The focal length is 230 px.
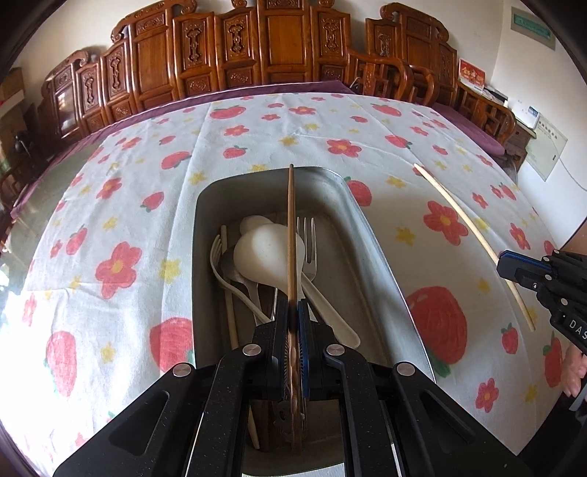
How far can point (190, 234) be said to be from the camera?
0.213m

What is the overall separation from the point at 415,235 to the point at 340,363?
0.634ft

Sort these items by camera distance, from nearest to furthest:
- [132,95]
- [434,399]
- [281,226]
[434,399] → [281,226] → [132,95]

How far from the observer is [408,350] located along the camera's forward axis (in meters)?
0.115

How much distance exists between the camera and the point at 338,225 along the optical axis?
0.209 m

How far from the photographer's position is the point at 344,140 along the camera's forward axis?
32.8cm

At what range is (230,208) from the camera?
200 mm

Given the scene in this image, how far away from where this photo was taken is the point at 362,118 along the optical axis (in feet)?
1.292

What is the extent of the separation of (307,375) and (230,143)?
13.48 inches

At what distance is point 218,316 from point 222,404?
110mm

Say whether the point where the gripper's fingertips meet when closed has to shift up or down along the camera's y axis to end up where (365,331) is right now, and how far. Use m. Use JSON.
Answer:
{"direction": "down", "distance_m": 0.028}

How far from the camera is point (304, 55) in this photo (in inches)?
32.69

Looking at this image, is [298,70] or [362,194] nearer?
[362,194]

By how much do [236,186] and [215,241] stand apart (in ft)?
0.165

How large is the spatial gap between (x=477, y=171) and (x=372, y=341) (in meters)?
0.413

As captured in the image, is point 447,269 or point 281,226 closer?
point 281,226

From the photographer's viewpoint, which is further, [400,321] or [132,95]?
[132,95]

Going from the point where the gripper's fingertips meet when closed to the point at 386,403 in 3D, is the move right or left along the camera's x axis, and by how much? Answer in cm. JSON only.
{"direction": "right", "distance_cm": 3.4}

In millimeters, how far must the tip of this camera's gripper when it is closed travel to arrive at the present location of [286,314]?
25

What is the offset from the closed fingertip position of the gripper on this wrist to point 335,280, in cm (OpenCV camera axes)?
(3.6, -0.9, 5.5)

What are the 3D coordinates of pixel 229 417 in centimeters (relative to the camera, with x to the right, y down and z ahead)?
(-1.7, 4.5, 4.7)

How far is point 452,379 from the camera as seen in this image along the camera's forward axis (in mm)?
130

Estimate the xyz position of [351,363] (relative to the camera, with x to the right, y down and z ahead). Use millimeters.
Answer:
(21, 40, 71)

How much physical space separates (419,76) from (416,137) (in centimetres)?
59.7

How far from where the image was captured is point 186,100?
828 millimetres

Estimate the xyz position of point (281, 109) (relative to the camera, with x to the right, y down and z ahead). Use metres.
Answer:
(-0.024, -0.296, 0.409)

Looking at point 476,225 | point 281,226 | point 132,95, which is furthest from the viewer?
point 132,95
